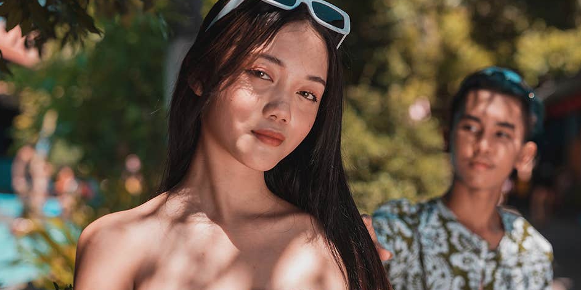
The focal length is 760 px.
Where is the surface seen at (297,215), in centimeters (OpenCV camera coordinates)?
(2, 16, 166)

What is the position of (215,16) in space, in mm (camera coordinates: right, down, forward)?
(-155, -267, 1583)

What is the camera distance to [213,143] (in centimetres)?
156

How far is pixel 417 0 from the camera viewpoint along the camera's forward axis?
41.6 ft

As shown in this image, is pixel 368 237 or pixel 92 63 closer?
pixel 368 237

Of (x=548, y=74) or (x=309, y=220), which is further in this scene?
(x=548, y=74)

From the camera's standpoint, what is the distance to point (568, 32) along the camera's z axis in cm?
1670

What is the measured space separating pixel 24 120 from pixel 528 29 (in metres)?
11.1

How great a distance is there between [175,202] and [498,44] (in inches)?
634

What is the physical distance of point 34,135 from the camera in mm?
10567

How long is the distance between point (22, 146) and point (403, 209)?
12515 millimetres

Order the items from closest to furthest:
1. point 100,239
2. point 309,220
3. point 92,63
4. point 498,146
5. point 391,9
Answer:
1. point 100,239
2. point 309,220
3. point 498,146
4. point 92,63
5. point 391,9

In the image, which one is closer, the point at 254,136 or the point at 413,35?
the point at 254,136

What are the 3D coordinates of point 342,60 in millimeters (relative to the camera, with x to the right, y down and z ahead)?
(117, -191, 1718)

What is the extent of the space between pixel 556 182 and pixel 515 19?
570 cm

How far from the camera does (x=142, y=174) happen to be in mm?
7981

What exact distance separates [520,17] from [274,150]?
1725 cm

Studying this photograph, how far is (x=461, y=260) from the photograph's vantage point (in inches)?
94.4

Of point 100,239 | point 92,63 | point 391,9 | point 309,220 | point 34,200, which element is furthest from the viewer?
point 34,200

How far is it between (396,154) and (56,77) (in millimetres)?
4189

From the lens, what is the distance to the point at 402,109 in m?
8.60

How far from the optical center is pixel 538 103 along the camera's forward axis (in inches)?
99.7

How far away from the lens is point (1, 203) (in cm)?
2027
